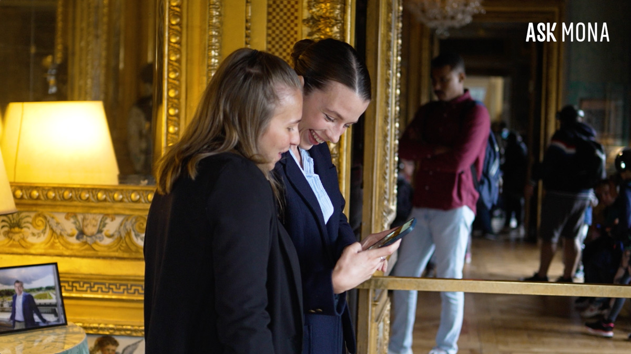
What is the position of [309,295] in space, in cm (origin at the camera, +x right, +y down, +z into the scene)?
(-1, 28, 149)

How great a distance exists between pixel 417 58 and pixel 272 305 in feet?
24.1

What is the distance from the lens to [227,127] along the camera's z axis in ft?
4.17

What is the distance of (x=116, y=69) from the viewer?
2.52m

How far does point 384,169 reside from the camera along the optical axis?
264cm

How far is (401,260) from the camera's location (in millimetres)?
3672

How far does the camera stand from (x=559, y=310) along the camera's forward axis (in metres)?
4.84

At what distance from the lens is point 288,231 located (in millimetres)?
1494

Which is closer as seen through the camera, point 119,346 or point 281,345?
point 281,345

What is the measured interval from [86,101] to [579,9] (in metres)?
7.18

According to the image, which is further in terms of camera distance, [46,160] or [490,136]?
[490,136]

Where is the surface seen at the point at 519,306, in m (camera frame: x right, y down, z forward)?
(1.56, 1.00, 4.91)

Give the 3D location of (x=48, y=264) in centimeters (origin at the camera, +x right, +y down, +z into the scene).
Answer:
(-89, 29, 214)

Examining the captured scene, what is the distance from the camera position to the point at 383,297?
2.73 metres

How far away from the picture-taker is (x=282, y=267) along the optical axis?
4.31 feet

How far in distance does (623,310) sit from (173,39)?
401 cm

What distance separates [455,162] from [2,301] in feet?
7.69

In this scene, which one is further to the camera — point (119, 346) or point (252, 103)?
point (119, 346)

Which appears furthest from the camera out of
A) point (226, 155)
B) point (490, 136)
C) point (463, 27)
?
point (463, 27)

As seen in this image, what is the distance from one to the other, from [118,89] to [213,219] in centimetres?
147

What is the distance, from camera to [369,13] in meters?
2.45

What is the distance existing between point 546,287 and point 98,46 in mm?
1890

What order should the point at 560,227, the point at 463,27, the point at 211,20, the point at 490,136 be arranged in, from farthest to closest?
the point at 463,27 → the point at 560,227 → the point at 490,136 → the point at 211,20
